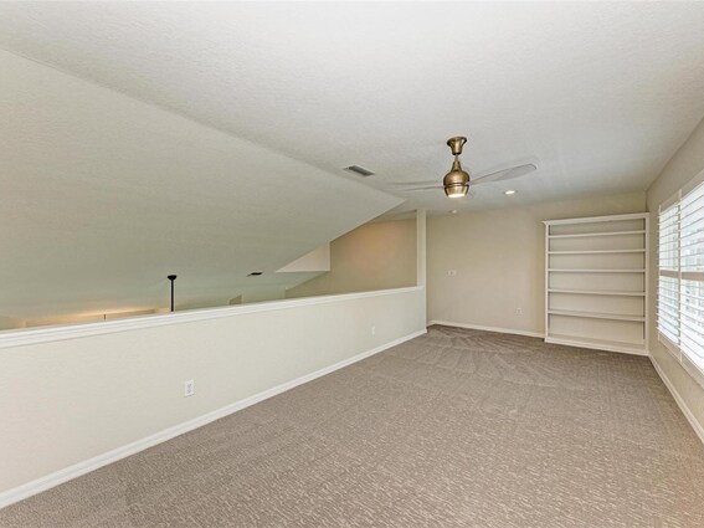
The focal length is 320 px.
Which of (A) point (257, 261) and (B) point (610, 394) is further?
(A) point (257, 261)

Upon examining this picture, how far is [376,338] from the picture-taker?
4.86 metres

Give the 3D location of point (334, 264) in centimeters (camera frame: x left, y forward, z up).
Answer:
(44, 816, 0)

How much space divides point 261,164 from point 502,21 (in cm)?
223

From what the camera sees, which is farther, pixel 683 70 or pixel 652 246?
pixel 652 246

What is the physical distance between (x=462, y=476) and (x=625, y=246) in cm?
481

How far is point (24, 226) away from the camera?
103 inches

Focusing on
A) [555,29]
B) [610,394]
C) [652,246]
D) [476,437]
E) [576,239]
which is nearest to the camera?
[555,29]

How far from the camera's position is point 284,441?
247cm

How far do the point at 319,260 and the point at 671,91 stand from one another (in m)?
6.62

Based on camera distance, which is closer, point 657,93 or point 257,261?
point 657,93

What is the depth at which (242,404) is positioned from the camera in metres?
3.05

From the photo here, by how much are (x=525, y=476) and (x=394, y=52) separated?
2612 mm

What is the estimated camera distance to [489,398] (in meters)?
3.21

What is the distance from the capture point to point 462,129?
2529mm

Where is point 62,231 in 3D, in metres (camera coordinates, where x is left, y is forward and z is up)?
(2.54, 2.84, 0.28)

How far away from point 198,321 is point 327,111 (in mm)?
2001

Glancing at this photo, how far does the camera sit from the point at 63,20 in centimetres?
140

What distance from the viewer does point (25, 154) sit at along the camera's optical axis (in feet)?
6.88

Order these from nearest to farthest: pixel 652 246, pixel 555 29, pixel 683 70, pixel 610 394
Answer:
1. pixel 555 29
2. pixel 683 70
3. pixel 610 394
4. pixel 652 246

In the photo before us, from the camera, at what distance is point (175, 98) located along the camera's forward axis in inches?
80.4

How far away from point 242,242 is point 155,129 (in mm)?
2279

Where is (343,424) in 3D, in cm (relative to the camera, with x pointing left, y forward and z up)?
(7, 271, -136)
